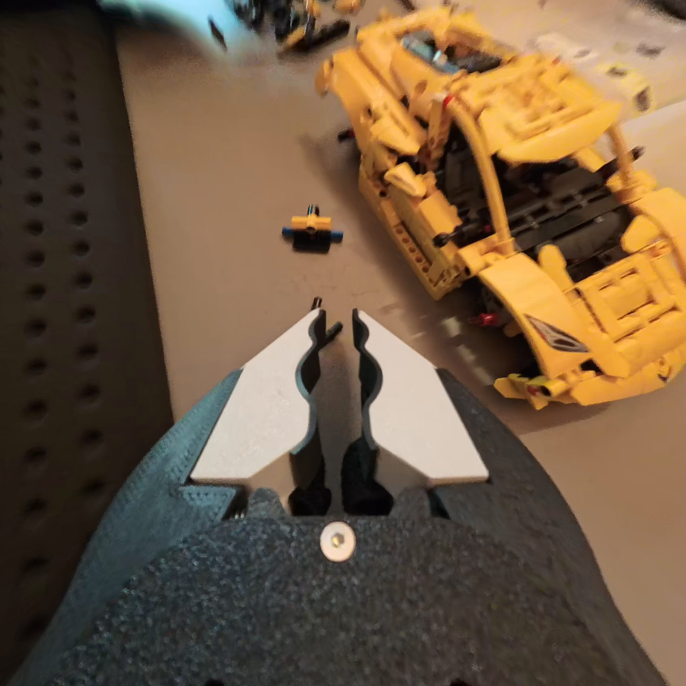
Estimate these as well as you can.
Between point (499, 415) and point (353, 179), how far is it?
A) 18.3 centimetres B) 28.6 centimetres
A
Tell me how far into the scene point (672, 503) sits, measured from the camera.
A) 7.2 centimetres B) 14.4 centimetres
B
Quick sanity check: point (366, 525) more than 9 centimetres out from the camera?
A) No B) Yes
A
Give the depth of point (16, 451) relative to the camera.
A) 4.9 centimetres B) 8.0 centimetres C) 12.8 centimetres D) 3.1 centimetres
C
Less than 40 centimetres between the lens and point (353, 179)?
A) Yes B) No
A
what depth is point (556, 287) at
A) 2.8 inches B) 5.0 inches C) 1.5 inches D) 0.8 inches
B
